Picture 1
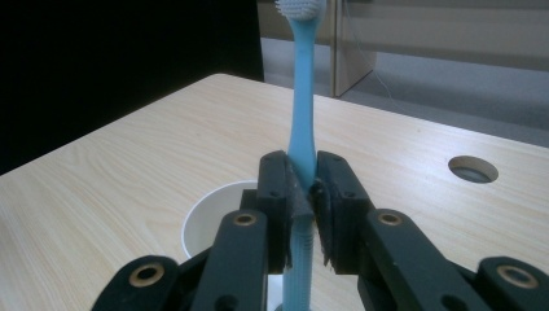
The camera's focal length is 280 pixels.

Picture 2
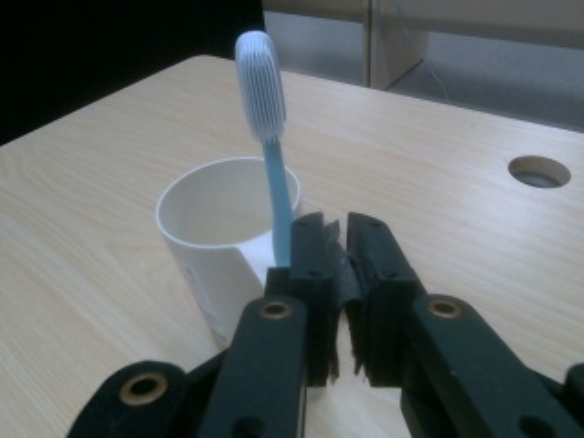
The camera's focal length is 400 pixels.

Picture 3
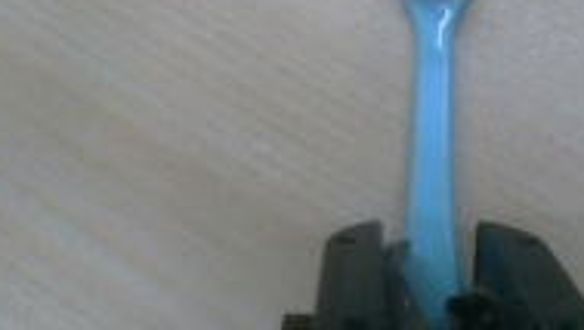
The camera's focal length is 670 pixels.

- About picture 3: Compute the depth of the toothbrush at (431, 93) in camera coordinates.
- Approximately 11.7 cm.
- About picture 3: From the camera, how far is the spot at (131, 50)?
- Approximately 13.2 cm.
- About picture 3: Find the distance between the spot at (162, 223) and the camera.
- Approximately 13.0 cm.
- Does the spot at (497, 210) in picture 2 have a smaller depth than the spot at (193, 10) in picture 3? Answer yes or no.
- No.
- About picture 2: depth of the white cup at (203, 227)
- Approximately 22.1 cm.
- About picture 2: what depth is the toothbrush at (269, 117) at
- Approximately 13.3 cm.
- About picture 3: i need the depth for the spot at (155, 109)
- Approximately 13.1 cm.
